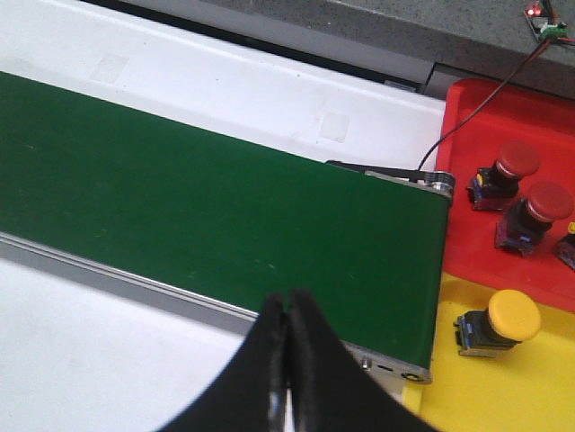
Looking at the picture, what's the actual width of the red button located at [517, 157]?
around 3.7 cm
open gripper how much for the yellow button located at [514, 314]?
around 3.6 cm
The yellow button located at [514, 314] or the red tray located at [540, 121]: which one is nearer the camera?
the yellow button
